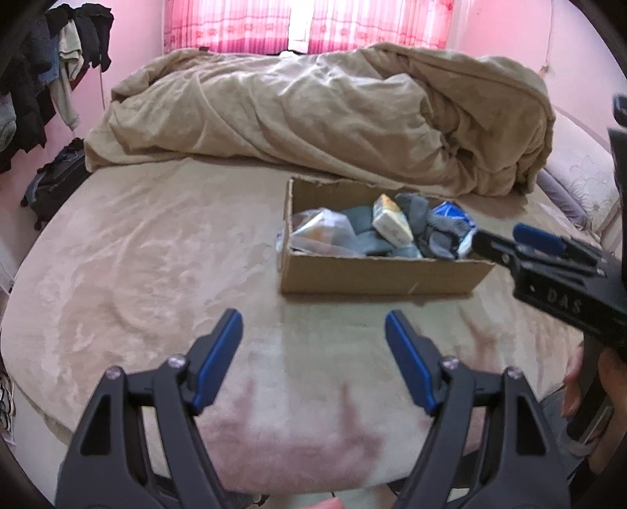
Work out how far the surface at 329,370 is from the camera's viewpoint. I need it in centimeters. 20.1 cm
whether the cream tissue pack at 392,223 is farther from the viewer than the crumpled beige duvet at 333,114 No
the surface at 430,356 vs the shallow cardboard box at 376,274, which is further away The shallow cardboard box at 376,274
Compare the surface at 235,420 with the surface at 298,361: which one is closer to the camera? The surface at 235,420
